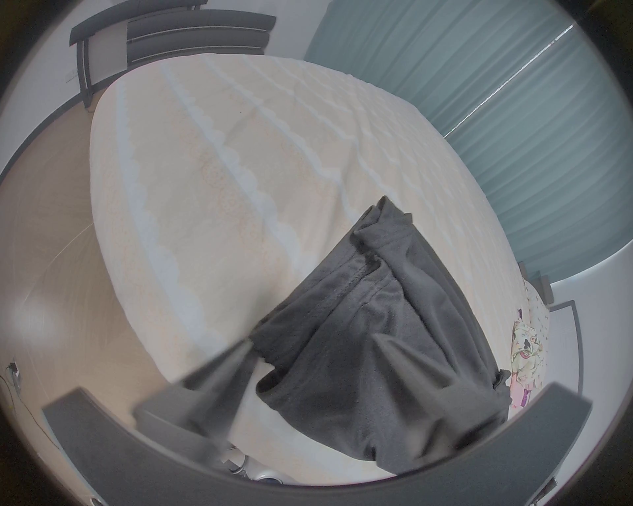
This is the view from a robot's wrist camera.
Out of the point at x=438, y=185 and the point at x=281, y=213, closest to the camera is the point at x=281, y=213.
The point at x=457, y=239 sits 0.249 m from the camera.
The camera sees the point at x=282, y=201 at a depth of 0.126 m.
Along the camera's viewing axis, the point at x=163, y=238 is 0.082 m out.
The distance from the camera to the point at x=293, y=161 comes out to 0.147 m.
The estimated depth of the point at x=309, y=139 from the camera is 0.168 m.
